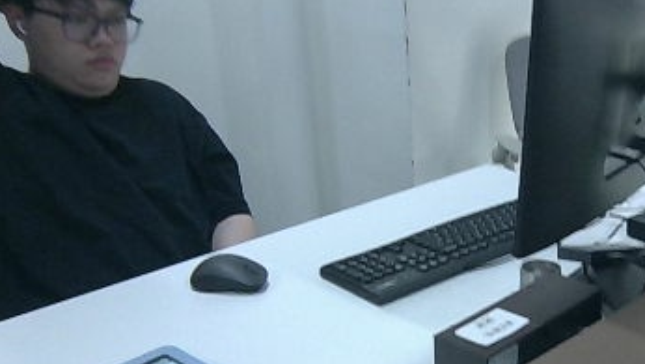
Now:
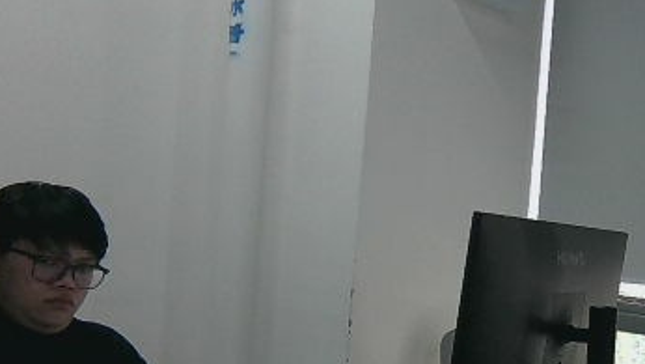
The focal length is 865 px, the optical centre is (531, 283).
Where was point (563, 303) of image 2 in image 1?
[643, 51]
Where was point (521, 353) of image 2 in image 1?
[598, 116]
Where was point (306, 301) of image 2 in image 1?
[359, 19]
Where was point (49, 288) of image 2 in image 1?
[86, 48]
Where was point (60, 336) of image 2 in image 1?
[111, 100]
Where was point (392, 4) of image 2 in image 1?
out of view
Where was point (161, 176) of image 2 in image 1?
out of view
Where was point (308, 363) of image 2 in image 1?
[369, 86]
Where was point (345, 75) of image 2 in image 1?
out of view
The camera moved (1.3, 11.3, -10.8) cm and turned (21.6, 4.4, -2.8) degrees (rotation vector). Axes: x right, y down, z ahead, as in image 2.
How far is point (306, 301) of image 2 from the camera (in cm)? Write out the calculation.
Same point in image 1: (359, 19)
Lens distortion: small
Corrected for the turn = (359, 19) rotated by (-21.6, -4.4, 2.8) degrees = (302, 342)
Disparity in y = 342 − 301 = 41 px
Pixels from centre = 342 − 283 = 59 px
Depth = (focal length × move down − pixels from centre × move ahead) ÷ disparity = (865 × 11.3 − 59 × (-10.8)) ÷ 41 = (9774.5 − (-637.2)) ÷ 41 = 10411.7 ÷ 41 = 253.9 cm
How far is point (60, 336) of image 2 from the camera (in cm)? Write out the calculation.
Same point in image 1: (111, 100)
Lens distortion: small
Corrected for the turn = (111, 100) rotated by (-21.6, -4.4, 2.8) degrees = (33, 407)
Disparity in y = 407 − 336 = 71 px
Pixels from centre = 407 − 283 = 124 px
Depth = (focal length × move down − pixels from centre × move ahead) ÷ disparity = (865 × 11.3 − 124 × (-10.8)) ÷ 71 = (9774.5 − (-1339.2)) ÷ 71 = 11113.7 ÷ 71 = 156.5 cm
